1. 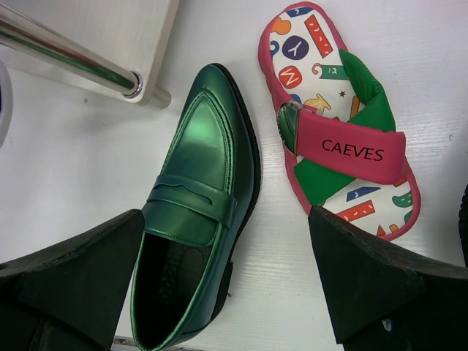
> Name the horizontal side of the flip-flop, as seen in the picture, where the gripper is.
left
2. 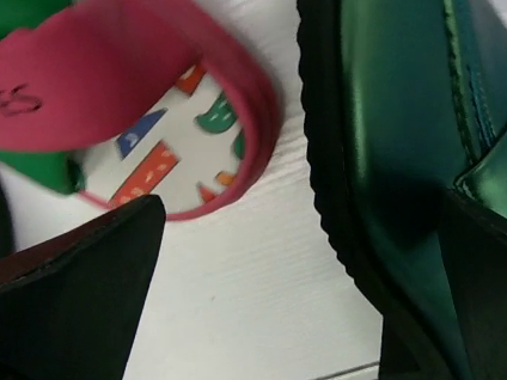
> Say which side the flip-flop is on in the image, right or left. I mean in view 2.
left
